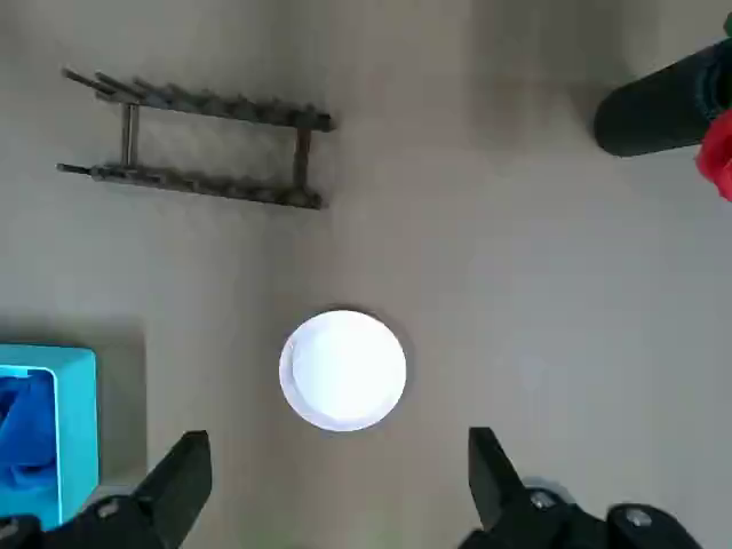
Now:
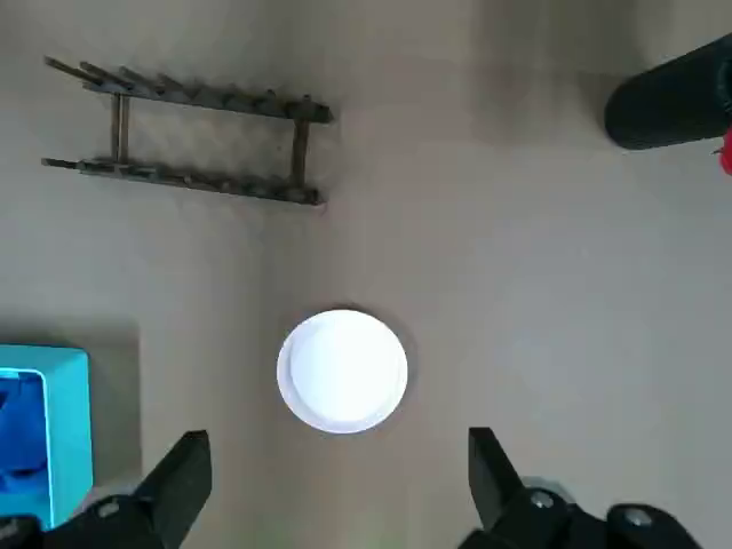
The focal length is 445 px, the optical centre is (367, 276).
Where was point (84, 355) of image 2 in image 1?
[92, 354]
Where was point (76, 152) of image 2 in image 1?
[89, 158]
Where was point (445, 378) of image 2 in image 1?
[443, 377]
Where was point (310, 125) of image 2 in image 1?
[312, 133]
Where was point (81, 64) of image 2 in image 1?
[96, 75]
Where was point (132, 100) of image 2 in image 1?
[141, 108]
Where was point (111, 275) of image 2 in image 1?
[119, 276]
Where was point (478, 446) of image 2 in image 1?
on the gripper
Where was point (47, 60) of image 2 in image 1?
[65, 71]
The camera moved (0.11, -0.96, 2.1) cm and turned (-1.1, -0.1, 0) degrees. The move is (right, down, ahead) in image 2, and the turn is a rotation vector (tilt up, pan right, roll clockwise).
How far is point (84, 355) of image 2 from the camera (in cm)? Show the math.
In image 1: (92, 354)
Lens distortion: small
Corrected for the turn = (92, 354) rotated by (1.1, 0.1, 0) degrees = (94, 345)
Disparity in x = 94 - 84 = 10 px
Pixels from centre = 94 - 367 = -273 px
Depth = (focal length * move right - pixels from centre * move ahead) / disparity = (445 * 0.11 - (-273) * 2.1) / 10 = (48.95 - (-573.3)) / 10 = 622.25 / 10 = 62.2 cm
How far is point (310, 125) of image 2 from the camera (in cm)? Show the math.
In image 1: (312, 133)
Lens distortion: small
Corrected for the turn = (312, 133) rotated by (1.1, 0.1, 0) degrees = (312, 124)
Disparity in x = 312 - 310 = 2 px, too small to triangulate
Estimated depth ≈ 58.0 cm
